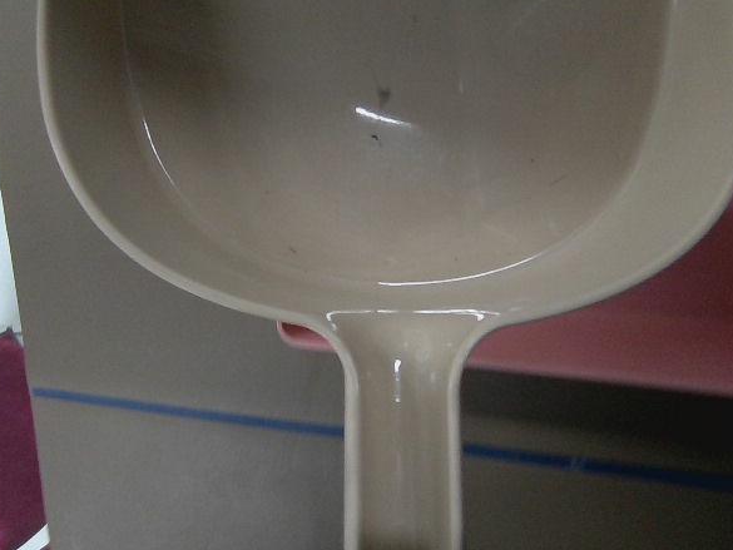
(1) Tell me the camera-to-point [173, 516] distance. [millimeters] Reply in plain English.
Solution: 566 mm, roughly.
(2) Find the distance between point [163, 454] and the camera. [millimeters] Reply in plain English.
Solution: Maybe 555 mm.
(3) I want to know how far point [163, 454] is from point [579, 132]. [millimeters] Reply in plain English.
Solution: Straight line: 497 mm.
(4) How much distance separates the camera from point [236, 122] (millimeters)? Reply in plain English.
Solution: About 204 mm.
